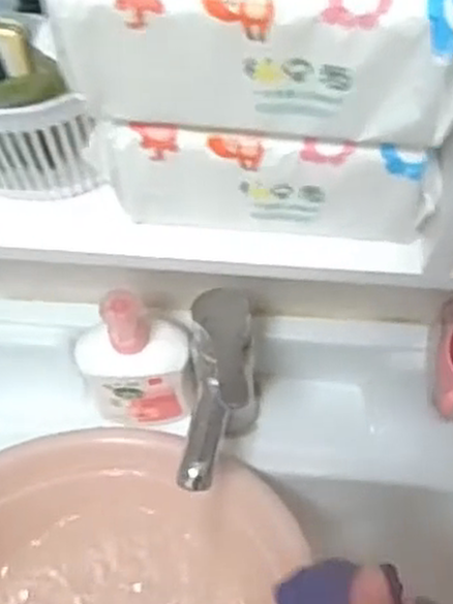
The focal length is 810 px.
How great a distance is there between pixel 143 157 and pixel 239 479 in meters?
0.419

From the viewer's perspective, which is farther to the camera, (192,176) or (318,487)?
(318,487)

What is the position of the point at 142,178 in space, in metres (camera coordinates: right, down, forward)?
(-0.040, -0.060, 0.397)

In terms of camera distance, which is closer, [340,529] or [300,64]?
[300,64]

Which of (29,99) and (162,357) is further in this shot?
(162,357)

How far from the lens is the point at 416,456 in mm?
779

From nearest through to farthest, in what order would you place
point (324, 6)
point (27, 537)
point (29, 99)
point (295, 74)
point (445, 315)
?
point (324, 6), point (295, 74), point (29, 99), point (445, 315), point (27, 537)

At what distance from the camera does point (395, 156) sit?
0.367 meters

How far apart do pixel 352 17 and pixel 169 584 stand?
2.021 feet

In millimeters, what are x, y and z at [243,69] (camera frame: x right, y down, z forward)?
(7, -90, 318)

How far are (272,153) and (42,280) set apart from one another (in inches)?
15.88

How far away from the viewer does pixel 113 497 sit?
0.791 m

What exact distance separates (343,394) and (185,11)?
0.540 metres

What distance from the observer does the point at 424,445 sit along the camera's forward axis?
0.778 metres

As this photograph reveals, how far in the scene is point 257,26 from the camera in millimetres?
297

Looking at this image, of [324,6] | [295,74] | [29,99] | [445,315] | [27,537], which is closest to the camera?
[324,6]

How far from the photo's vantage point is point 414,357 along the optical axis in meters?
0.783

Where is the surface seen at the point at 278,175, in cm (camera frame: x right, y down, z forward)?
(2.5, -6.1, 38.8)

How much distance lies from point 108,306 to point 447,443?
0.370m

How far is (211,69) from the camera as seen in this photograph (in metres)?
0.320

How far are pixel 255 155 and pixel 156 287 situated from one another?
13.81 inches

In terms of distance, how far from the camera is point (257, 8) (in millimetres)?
292

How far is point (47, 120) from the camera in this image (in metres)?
0.390
